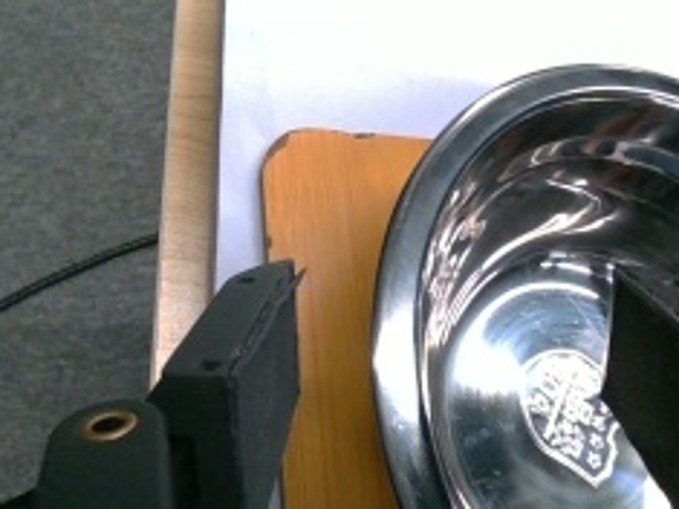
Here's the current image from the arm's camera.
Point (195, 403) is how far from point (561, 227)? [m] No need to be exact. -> About 0.11 m
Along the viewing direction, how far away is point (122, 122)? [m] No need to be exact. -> About 0.92 m
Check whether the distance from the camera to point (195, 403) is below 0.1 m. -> Yes
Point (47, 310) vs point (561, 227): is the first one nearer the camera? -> No
